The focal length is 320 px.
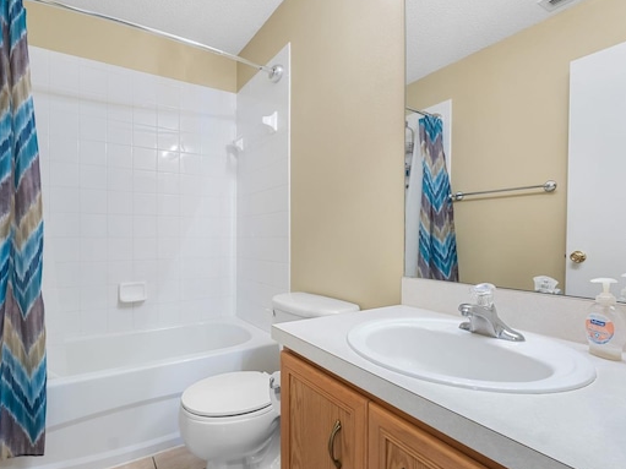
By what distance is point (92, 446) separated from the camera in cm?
140

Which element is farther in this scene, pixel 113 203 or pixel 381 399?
pixel 113 203

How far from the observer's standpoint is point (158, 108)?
2165 millimetres

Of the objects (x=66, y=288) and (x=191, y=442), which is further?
(x=66, y=288)

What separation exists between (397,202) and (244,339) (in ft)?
4.64

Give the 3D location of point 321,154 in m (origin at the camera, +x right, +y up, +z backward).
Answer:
(0.03, 0.40, -1.63)

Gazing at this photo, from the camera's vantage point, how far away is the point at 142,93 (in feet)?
6.93

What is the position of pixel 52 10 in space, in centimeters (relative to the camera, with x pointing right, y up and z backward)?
(-157, 135, -181)

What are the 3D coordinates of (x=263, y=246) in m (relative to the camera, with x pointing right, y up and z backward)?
(-0.34, -0.08, -2.14)

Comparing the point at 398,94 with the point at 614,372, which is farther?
the point at 398,94

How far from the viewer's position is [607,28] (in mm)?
814

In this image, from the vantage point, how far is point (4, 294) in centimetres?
117

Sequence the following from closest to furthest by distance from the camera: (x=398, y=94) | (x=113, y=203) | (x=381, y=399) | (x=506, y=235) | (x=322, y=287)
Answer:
(x=381, y=399), (x=506, y=235), (x=398, y=94), (x=322, y=287), (x=113, y=203)

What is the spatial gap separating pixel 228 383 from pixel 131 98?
1919 mm

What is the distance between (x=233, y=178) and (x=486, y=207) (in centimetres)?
190

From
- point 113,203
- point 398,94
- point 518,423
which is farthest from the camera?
point 113,203

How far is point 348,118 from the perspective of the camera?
1.47m

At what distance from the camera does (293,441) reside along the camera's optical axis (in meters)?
0.84

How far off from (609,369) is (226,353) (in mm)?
1504

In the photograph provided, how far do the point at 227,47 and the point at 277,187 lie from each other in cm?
121

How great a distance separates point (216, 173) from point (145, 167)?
50 cm

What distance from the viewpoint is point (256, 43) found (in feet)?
7.20

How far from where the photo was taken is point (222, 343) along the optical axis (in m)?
2.29
